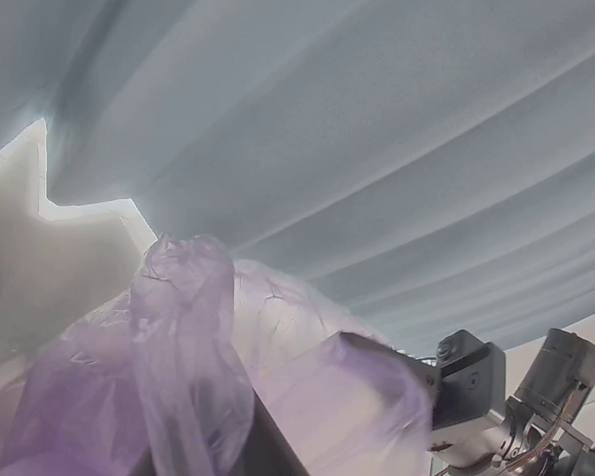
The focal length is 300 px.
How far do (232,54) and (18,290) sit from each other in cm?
37.0

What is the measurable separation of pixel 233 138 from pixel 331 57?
0.146 metres

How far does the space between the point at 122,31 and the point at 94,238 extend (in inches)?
11.95

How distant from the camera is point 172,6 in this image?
0.587 feet

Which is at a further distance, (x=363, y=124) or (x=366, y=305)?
(x=366, y=305)

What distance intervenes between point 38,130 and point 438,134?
54.9cm

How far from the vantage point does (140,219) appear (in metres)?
0.449

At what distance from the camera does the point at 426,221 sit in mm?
423

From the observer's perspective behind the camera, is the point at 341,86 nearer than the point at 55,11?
No

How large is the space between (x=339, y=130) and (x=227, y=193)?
163 millimetres

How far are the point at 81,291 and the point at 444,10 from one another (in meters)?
0.538

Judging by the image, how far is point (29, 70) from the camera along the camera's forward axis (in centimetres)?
19.9

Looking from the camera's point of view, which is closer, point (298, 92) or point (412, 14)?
point (412, 14)

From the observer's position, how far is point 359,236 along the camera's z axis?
0.460 metres

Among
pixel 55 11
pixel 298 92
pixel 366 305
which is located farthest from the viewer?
pixel 366 305

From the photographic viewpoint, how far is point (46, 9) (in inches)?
5.88

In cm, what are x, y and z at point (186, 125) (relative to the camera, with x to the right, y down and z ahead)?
(-12.3, -13.3, 31.5)

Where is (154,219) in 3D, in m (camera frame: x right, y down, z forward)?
(-0.228, -0.029, 0.441)

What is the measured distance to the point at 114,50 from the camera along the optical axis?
0.733 ft

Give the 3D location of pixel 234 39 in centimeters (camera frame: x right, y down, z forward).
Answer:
(-4.5, -17.1, 22.2)

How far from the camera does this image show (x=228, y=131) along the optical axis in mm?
345

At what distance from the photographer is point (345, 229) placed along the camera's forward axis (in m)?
0.462

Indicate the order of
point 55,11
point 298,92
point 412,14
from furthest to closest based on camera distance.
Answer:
point 298,92 → point 412,14 → point 55,11
